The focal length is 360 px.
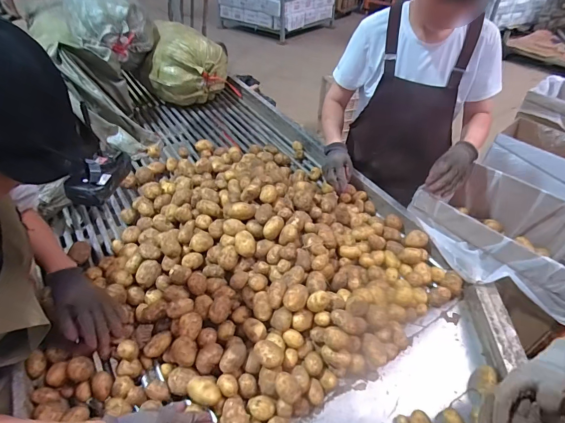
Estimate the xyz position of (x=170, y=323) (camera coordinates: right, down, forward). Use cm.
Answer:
(-22.9, 23.0, 73.6)

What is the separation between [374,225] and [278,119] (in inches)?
25.46

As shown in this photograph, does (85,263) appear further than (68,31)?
No

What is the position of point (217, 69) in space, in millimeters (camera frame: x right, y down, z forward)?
(-259, -565, 1428)

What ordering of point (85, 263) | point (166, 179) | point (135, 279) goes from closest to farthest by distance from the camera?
point (135, 279)
point (85, 263)
point (166, 179)

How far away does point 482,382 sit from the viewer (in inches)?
27.82

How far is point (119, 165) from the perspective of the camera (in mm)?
471

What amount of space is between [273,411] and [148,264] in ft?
1.305

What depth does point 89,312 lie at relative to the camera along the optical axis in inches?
25.39

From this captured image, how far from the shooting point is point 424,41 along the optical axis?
0.946m

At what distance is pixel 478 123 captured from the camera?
1.008 metres

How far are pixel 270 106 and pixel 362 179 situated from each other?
55.5 centimetres

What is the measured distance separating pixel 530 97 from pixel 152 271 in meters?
1.625

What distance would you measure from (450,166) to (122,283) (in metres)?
0.820

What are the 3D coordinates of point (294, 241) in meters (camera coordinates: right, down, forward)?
(0.026, 0.066, 0.802)

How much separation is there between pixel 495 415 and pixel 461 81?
0.829 metres

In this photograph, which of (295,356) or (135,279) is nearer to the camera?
(295,356)

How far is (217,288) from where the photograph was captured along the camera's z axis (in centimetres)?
78.6

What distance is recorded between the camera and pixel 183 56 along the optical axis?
1.356m

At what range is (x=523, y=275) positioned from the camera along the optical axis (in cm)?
83.6

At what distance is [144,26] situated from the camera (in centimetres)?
134.5

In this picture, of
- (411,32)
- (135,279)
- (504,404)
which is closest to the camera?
(504,404)

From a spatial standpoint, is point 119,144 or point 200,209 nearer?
point 200,209
